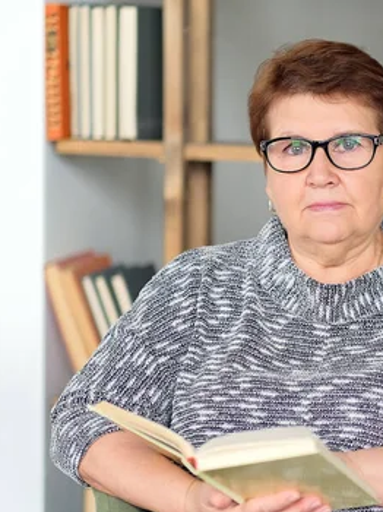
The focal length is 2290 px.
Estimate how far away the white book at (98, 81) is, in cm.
499.3
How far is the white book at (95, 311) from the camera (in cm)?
502.8
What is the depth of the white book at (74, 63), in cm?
499.3
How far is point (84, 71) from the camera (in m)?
5.00
